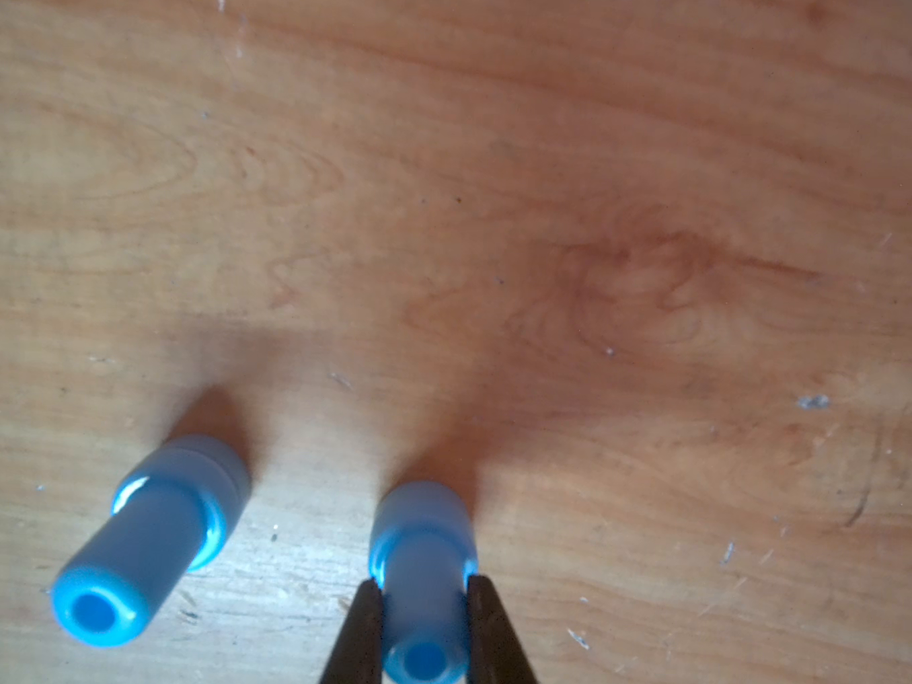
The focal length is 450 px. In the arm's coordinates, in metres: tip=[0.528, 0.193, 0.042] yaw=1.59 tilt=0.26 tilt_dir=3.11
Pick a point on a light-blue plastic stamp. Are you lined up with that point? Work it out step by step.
Light-blue plastic stamp: at (423, 532)
Where the gripper would land: (430, 605)
Offset right in the image ≈ -0.002 m
Offset up in the image ≈ 0.011 m
Image right, in the arm's axes = (cos(yaw), sin(yaw)) = (cos(1.59), sin(1.59)) = (-0.019, 1.000)
Image up, in the arm's axes = (-sin(yaw), cos(yaw)) = (-1.000, -0.019)
Move = offset right · image right + offset up · image up = -0.002 · (-0.019, 1.000) + 0.011 · (-1.000, -0.019) = (-0.011, -0.002) m
Target = tip + move = (0.528, 0.193) + (-0.011, -0.002) = (0.517, 0.191) m
Distance to move = √((-0.011)² + (-0.002)²) = 0.011 m
Lined up (within 0.02 m)? 0.011 < 0.02, so yes
